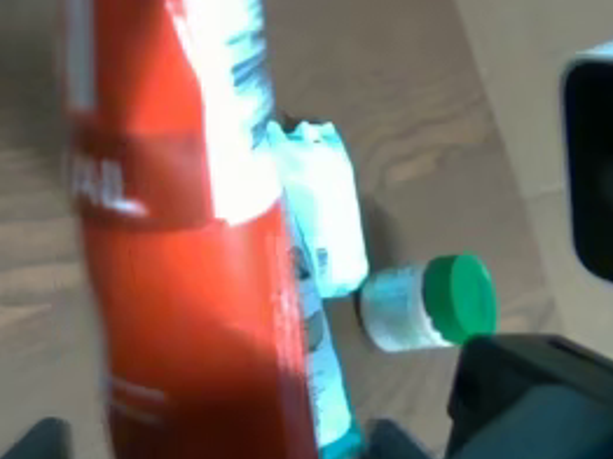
How much does the green-lidded jar measure along its longest side? Reply in plain English.
The estimate for the length of the green-lidded jar is 4.0 inches.
Tell me the distance from the camera to the green-lidded jar. Reply in plain English.
The distance from the camera to the green-lidded jar is 21.9 inches.
Find the true width of the green-lidded jar. Reply in plain English.
The estimated width of the green-lidded jar is 2.4 inches.
